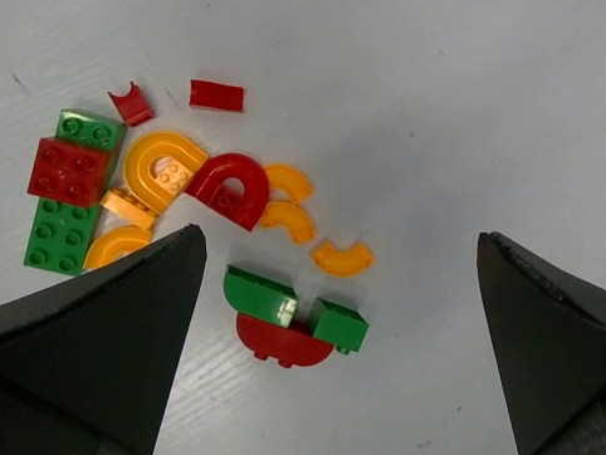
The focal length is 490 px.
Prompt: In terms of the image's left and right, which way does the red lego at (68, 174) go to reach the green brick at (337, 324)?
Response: right

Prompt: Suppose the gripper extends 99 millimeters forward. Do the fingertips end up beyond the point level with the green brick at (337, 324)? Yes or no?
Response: Yes

